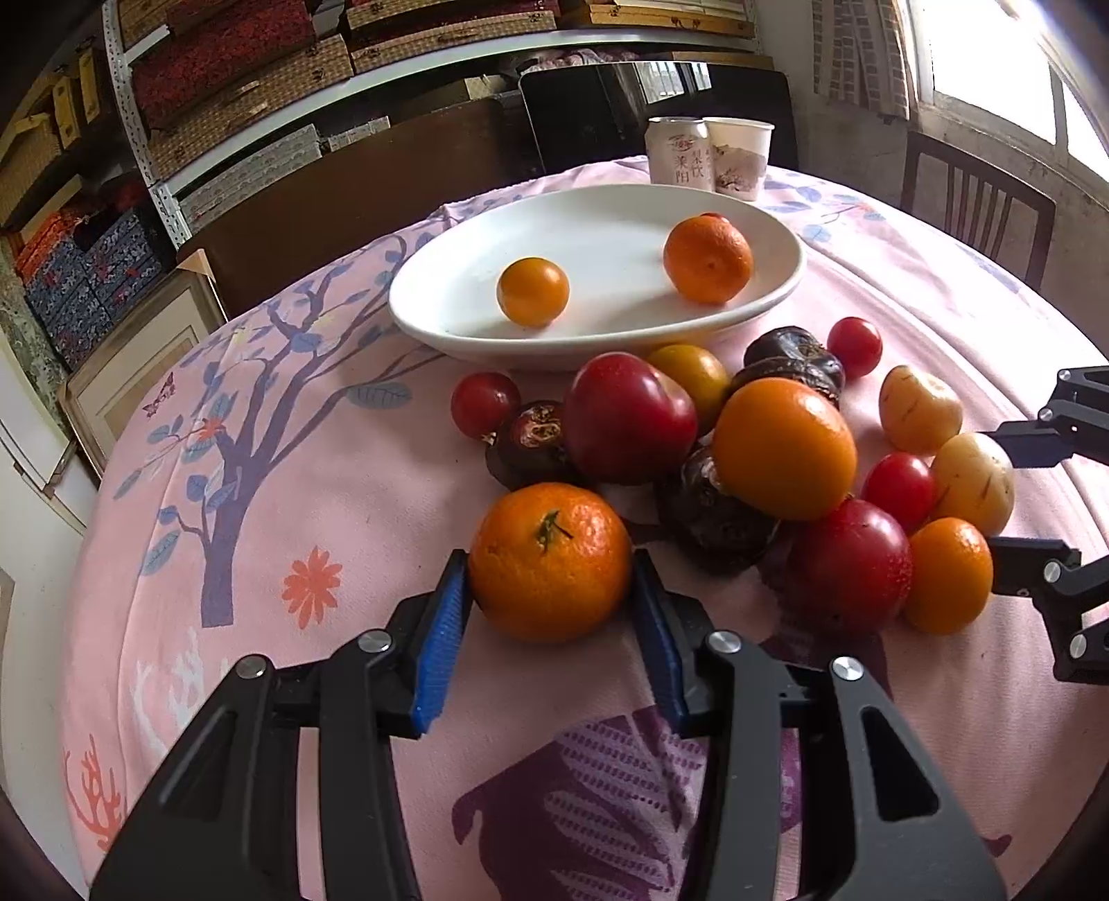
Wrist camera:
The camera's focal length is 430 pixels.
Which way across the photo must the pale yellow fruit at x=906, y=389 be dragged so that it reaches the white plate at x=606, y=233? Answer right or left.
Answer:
left
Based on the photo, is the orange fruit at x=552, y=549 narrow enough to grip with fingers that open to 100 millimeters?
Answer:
yep
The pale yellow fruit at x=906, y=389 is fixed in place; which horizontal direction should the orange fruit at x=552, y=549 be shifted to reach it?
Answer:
right
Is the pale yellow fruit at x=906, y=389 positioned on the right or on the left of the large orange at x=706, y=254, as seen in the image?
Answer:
right
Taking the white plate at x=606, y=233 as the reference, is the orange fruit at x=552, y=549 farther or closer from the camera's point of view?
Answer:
closer
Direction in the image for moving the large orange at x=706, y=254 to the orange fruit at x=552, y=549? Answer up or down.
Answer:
down
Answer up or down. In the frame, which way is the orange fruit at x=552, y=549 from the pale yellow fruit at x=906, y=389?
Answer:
down
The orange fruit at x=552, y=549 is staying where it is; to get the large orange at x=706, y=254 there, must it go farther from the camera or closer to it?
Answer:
closer
